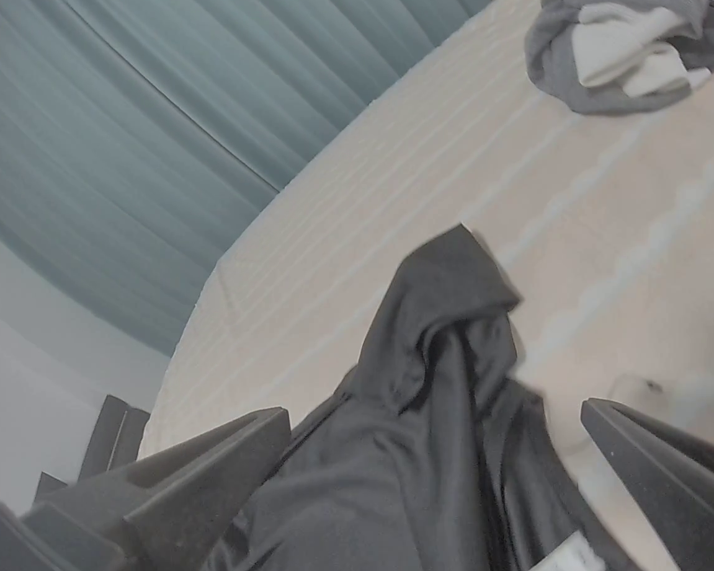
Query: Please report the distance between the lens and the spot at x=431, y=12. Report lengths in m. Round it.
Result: 1.03 metres
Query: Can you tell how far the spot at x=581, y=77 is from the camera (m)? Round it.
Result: 0.18 metres
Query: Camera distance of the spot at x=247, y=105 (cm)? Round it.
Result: 129 centimetres
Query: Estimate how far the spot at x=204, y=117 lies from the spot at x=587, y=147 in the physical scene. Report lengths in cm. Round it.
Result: 156 centimetres
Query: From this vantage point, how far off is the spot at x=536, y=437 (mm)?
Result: 134 millimetres
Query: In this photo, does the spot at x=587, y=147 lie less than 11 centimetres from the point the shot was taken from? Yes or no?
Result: No
